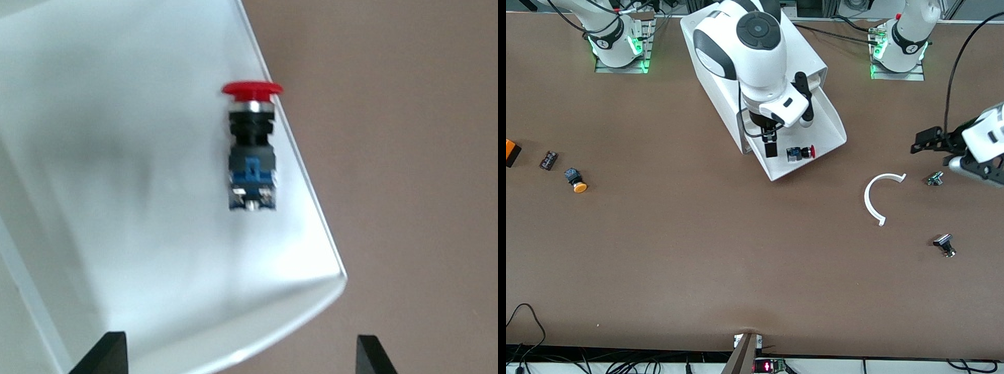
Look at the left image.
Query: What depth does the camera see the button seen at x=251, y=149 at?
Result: 24.1 cm
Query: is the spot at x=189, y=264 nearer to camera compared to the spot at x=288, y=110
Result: yes
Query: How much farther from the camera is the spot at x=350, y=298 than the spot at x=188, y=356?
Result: 17.0 cm
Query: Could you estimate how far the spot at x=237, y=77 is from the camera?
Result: 27.6 cm
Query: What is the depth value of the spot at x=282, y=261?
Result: 27.5 cm
